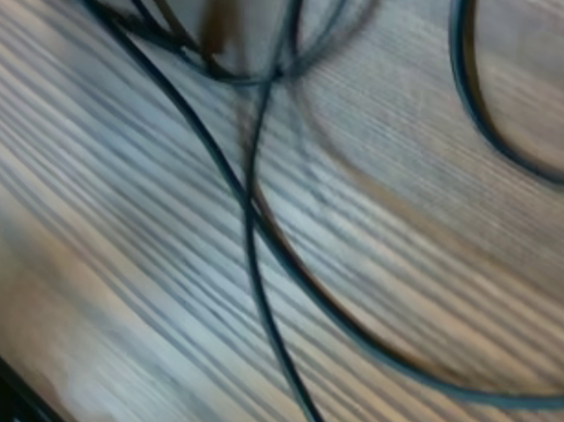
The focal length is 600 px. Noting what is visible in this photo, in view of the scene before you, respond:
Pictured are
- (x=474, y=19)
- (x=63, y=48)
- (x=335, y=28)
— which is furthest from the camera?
(x=63, y=48)

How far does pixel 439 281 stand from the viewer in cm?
17.6

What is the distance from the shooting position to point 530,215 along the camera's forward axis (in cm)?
15.6

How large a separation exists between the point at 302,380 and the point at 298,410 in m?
0.014

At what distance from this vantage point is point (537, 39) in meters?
0.145

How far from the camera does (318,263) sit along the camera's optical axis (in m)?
0.200

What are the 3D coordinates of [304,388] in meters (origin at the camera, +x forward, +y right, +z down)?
(0.218, 0.008, 0.066)

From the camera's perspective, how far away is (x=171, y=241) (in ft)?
0.781

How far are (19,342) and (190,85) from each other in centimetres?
20.3

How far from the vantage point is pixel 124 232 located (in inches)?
10.00

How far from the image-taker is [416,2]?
15.9 cm

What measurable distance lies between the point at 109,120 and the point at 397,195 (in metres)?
0.124

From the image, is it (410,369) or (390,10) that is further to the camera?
(410,369)

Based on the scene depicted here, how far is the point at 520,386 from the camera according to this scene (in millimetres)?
170

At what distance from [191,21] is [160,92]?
30mm

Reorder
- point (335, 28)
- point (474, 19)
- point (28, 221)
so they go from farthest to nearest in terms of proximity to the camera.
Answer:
1. point (28, 221)
2. point (335, 28)
3. point (474, 19)

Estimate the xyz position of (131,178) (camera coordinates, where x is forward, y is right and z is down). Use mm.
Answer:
(242, -60, -13)

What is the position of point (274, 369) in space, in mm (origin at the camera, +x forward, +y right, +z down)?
(225, -3, 61)

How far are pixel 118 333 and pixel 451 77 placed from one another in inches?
7.53

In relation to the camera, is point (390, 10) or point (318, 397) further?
point (318, 397)

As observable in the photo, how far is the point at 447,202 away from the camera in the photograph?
0.168 meters

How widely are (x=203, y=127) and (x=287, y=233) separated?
0.154 feet

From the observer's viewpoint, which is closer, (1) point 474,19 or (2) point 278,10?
(1) point 474,19
